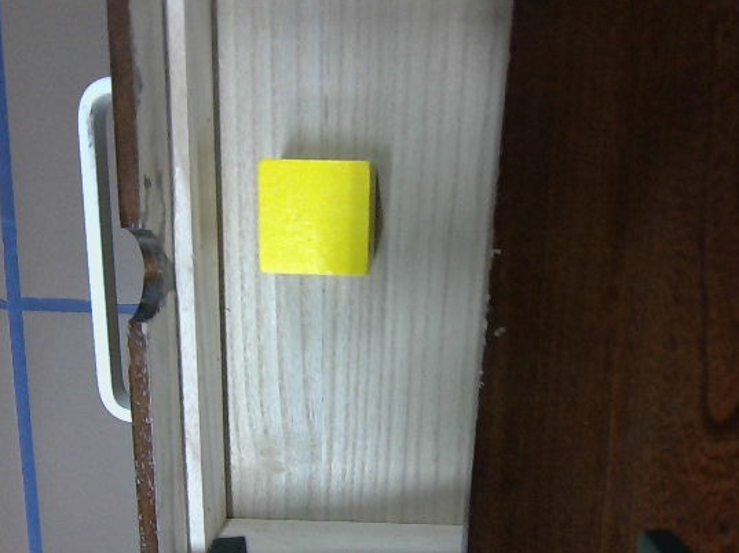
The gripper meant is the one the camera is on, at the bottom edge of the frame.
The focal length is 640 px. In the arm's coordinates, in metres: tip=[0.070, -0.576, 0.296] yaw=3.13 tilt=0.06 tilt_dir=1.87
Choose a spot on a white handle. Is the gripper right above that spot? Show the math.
White handle: pixel (97, 96)
Where the gripper would land: (407, 366)
Gap right in the image ≈ -0.139 m
Gap up in the image ≈ 0.136 m
Image right, in the arm's axes = (cos(yaw), sin(yaw)) = (cos(3.13), sin(3.13)) = (-1.000, 0.012)
Image up, in the arm's axes = (-sin(yaw), cos(yaw)) = (-0.012, -1.000)
Move = gap right * image right + gap up * image up = -0.139 * (-1.000, 0.012) + 0.136 * (-0.012, -1.000) = (0.137, -0.138) m
Target = tip + move = (0.070, -0.576) + (0.137, -0.138) = (0.207, -0.714) m
Distance to move = sqrt(0.137^2 + (-0.138)^2) = 0.194 m
Lined up (within 0.02 m)? 0.194 >= 0.02, so no
